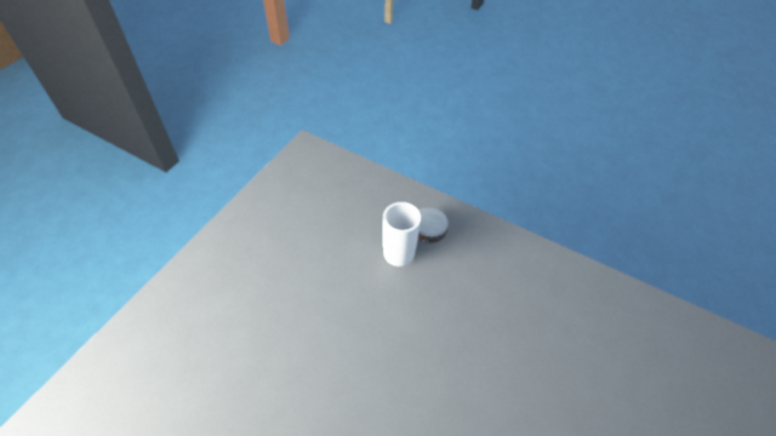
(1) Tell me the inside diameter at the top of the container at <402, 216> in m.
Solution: 0.070
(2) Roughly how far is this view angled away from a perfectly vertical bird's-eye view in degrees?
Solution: 37
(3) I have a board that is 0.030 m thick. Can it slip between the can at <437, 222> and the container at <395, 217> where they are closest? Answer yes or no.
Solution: No
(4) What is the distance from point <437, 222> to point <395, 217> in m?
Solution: 0.117
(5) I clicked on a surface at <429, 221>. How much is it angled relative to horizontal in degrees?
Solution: 0
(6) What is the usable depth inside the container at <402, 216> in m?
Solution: 0.134
